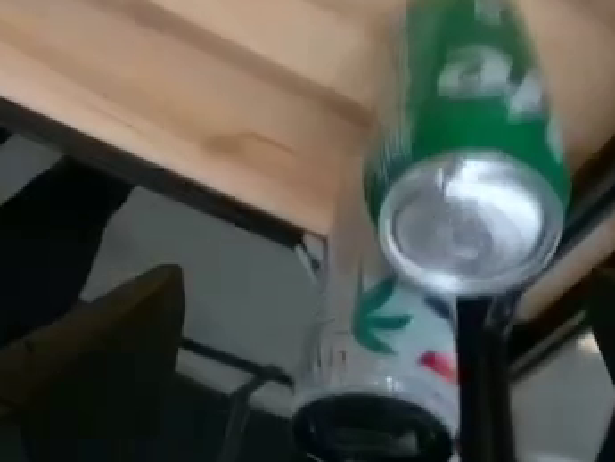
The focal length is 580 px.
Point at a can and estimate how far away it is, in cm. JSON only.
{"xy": [464, 170], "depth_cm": 16.4}
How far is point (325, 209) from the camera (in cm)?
34.3
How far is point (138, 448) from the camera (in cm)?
8.6
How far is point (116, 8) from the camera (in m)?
0.276
